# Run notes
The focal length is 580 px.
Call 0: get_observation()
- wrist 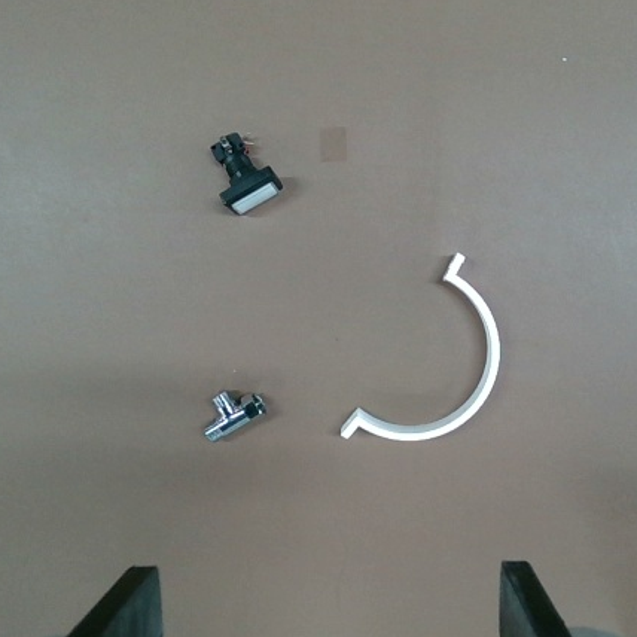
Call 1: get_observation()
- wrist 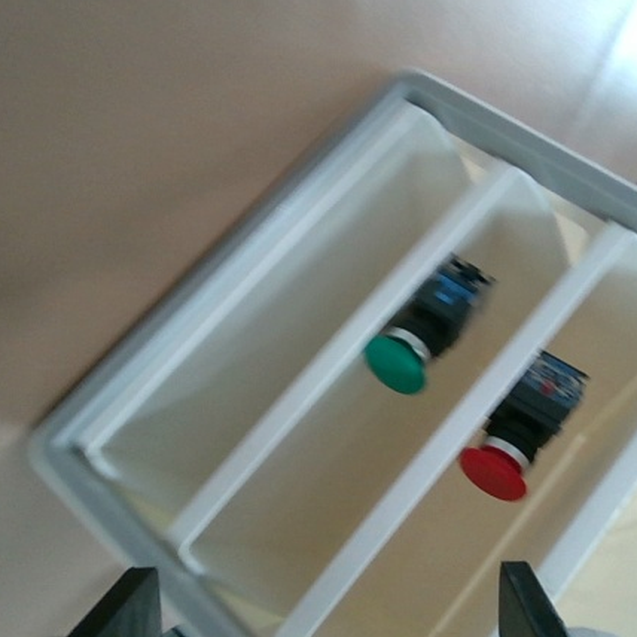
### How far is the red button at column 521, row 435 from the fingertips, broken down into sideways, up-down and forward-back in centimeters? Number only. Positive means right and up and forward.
[8.6, 1.3, 12.5]

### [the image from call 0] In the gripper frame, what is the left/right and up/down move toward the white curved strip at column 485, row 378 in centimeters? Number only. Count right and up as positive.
[11.5, 1.3]

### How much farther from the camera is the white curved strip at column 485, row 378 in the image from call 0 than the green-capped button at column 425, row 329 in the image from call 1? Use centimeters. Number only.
22.4

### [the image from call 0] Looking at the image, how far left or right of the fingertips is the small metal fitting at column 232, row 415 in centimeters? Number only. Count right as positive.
-11.4

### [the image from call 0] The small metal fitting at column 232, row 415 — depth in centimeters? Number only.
52.5

